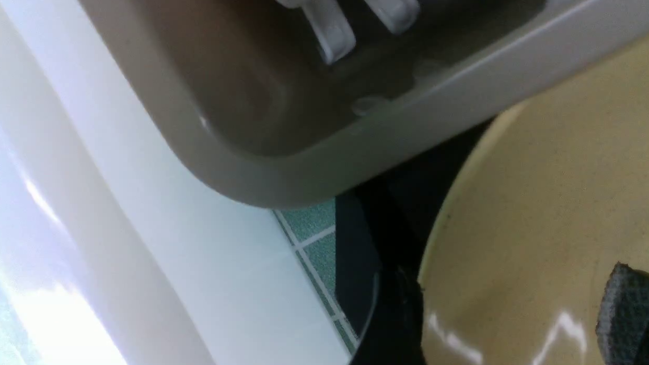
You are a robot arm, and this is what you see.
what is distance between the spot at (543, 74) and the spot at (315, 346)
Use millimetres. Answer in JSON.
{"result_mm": 173}
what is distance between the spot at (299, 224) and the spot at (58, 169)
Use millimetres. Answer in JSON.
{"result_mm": 133}
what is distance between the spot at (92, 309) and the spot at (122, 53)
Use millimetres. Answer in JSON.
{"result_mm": 186}
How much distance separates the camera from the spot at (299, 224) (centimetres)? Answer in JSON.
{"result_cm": 22.3}
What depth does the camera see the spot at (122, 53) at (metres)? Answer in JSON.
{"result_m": 0.130}
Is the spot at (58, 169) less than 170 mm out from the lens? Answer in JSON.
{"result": false}
